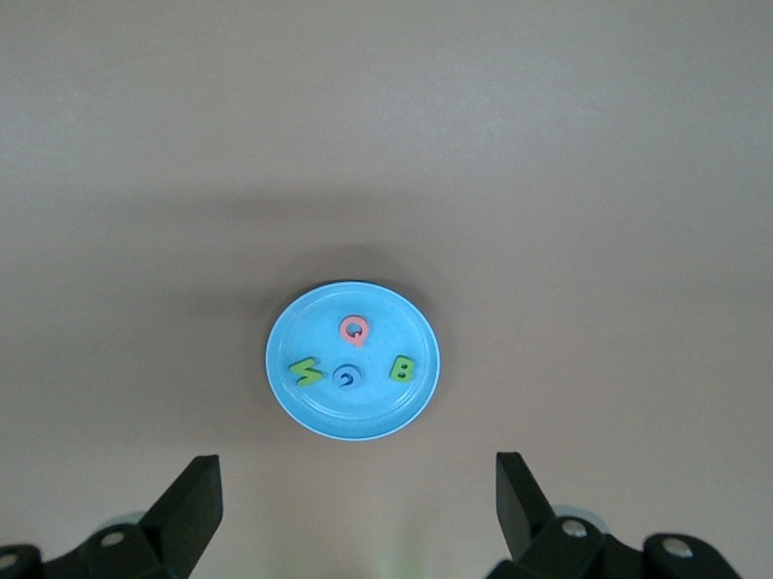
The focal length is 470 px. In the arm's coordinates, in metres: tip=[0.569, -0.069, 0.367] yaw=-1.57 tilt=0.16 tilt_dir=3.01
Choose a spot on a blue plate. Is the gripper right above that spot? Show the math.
Blue plate: at (353, 352)
Going straight down, the gripper lands at: (382, 255)
Offset right in the image ≈ -0.036 m
Offset up in the image ≈ -0.115 m
Image right, in the arm's axes = (cos(yaw), sin(yaw)) = (cos(-1.57), sin(-1.57)) = (0.001, -1.000)
Image up, in the arm's axes = (-sin(yaw), cos(yaw)) = (1.000, 0.001)
Move = offset right × image right + offset up × image up = -0.036 × (0.001, -1.000) + (-0.115) × (1.000, 0.001) = (-0.115, 0.036) m
Target = tip + move = (0.569, -0.069) + (-0.115, 0.036) = (0.454, -0.033) m
Length of the move = √((-0.115)² + 0.036²) = 0.121 m
Lined up (within 0.02 m)? 0.121 ≥ 0.02, so no
